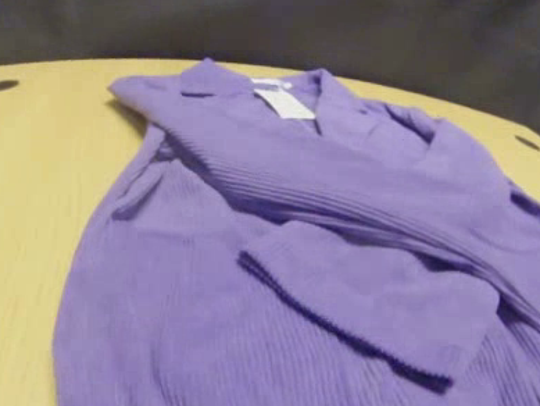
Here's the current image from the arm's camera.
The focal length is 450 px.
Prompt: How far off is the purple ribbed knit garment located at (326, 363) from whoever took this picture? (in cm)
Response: 18.8

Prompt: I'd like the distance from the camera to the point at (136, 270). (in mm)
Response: 229

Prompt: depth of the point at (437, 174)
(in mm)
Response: 429

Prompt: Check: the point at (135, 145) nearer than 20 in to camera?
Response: yep

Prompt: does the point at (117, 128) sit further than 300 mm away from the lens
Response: yep

